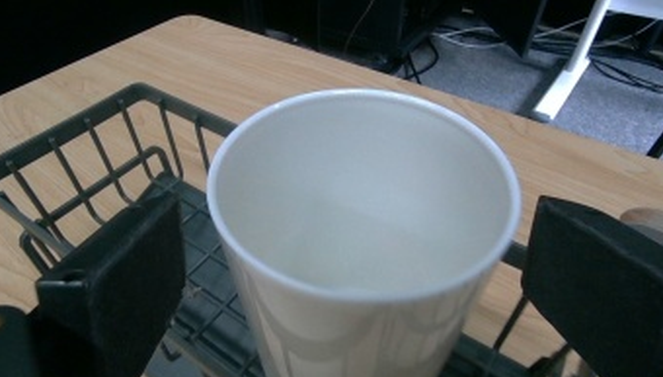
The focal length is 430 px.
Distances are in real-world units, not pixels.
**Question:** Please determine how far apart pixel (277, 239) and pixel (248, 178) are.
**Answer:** 1.2 inches.

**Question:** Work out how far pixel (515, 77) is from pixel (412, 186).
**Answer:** 64.6 inches.

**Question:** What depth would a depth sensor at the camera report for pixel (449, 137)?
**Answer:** 4.8 inches.

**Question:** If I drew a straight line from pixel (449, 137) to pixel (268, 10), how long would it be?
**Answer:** 57.2 inches.

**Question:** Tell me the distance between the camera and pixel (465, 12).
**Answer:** 78.5 inches.

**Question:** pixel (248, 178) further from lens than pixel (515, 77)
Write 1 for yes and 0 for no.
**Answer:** 0

